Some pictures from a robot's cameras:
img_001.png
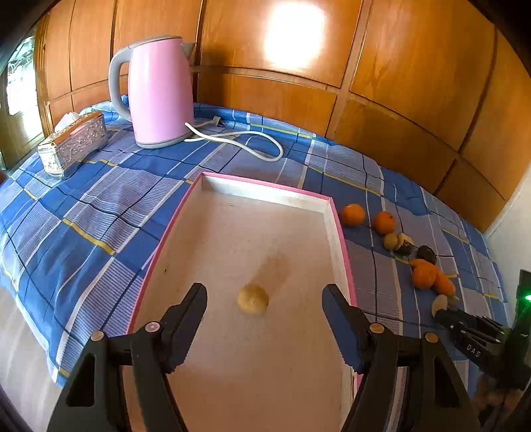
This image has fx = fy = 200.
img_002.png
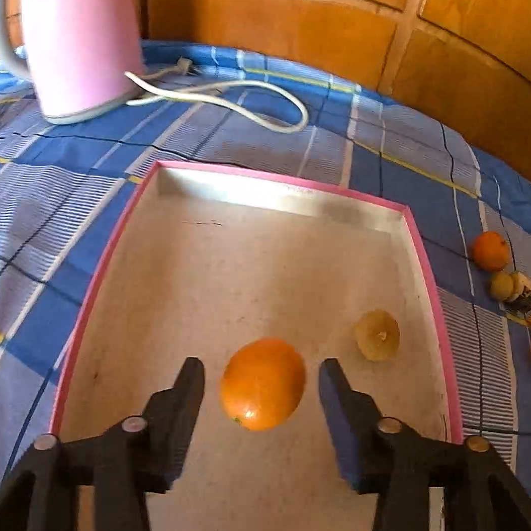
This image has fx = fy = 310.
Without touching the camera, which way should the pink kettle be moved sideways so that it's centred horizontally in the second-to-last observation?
right
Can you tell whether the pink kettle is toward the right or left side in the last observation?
left
